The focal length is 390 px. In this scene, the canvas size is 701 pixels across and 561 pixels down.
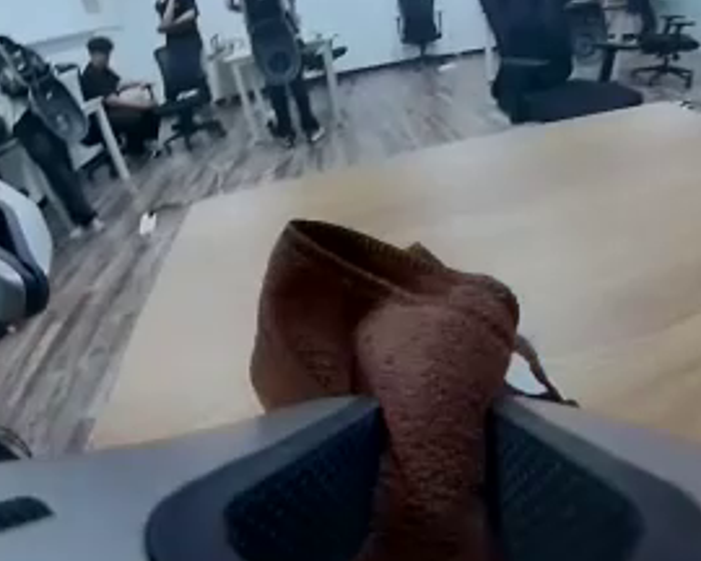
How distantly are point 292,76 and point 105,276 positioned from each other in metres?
1.715

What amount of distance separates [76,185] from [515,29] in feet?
9.656

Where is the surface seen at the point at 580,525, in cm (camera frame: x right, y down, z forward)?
(4.4, 5.2, 6.6)

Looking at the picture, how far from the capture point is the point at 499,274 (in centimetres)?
29.8

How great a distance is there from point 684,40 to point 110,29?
6671 millimetres

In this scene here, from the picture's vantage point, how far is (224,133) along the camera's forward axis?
382.1 cm

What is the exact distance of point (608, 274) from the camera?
0.263 m

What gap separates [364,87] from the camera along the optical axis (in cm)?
425.6

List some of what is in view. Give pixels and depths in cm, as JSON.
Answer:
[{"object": "bunched brown cloth", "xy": [401, 351], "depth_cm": 10.7}]

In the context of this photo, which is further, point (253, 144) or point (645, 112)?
point (253, 144)

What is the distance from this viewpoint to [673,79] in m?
2.675

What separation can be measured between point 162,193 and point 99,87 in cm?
162.3

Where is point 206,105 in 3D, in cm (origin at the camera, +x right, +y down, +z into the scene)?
(-158.7, -178.5, 384.2)

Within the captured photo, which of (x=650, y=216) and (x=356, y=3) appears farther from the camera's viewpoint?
(x=356, y=3)

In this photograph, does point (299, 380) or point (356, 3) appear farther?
point (356, 3)

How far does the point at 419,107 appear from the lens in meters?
3.273

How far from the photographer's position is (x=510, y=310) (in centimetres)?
10.7

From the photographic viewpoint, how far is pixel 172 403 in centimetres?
28.0
